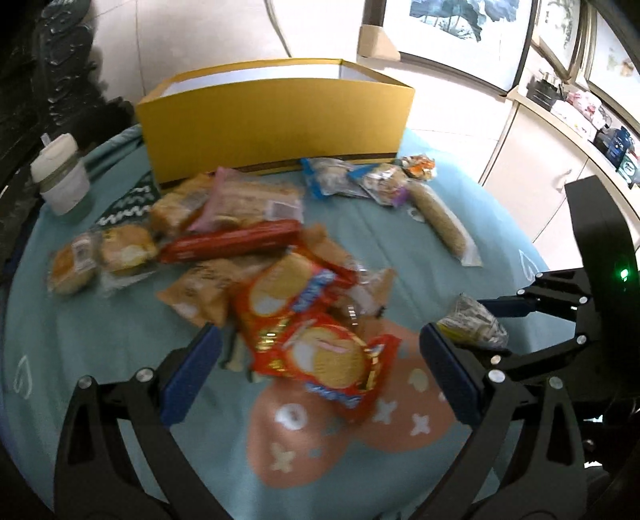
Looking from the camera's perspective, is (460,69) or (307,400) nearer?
(307,400)

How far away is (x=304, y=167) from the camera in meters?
0.272

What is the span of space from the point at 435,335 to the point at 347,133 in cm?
25.5

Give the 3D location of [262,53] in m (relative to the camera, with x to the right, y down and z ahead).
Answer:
(-0.114, -0.408, 0.364)

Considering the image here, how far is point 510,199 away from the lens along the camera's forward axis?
0.851 metres

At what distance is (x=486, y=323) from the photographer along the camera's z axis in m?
0.138

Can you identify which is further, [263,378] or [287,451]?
[263,378]

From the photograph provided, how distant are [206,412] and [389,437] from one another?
11.9 cm

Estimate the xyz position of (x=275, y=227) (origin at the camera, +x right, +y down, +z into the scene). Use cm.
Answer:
(-3.3, -2.0, 18.2)

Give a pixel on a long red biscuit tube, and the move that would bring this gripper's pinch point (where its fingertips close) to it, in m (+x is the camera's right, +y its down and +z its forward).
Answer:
[232,242], offset (-0.064, -0.044, 0.044)

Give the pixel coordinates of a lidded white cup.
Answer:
[60, 180]

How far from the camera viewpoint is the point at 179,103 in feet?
0.577

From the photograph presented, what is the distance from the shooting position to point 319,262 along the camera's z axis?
151mm

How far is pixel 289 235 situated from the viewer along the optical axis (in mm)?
177

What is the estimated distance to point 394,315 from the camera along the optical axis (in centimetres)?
18.2

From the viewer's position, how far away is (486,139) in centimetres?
76.0

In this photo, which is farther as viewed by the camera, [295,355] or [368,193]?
[368,193]

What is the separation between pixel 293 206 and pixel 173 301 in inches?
4.95

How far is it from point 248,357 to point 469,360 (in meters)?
0.135

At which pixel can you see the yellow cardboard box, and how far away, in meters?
[276, 120], 0.231 meters
